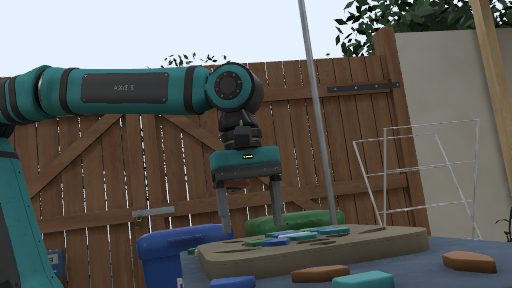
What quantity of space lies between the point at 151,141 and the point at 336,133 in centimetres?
127.9

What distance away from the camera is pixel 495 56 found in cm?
319.4

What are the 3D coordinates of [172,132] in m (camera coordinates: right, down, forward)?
(-0.552, -0.076, 2.818)

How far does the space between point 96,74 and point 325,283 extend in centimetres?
53.3

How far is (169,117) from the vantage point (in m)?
2.80

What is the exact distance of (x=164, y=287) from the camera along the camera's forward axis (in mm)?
2050

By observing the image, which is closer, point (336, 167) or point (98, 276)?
point (98, 276)

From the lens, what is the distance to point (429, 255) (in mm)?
633

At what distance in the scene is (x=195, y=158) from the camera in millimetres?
2818

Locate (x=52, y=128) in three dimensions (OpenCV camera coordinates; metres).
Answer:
(-1.280, -0.098, 2.683)

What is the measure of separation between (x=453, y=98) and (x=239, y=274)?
3.05 m

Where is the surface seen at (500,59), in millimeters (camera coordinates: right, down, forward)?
(1834, -634, 3198)

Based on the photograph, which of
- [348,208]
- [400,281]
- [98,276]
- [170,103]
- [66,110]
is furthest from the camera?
[348,208]

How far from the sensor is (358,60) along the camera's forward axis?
3.16 m

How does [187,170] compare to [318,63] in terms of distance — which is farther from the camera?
[318,63]

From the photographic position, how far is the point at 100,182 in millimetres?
2683

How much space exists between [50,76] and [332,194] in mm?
882

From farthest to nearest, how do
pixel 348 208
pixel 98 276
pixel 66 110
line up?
pixel 348 208 → pixel 98 276 → pixel 66 110

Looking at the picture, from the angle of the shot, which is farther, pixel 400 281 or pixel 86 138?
pixel 86 138

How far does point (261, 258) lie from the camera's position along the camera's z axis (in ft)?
2.04

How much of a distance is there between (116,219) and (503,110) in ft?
9.23

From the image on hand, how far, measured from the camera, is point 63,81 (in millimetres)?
776

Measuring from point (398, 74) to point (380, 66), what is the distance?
14.3 centimetres
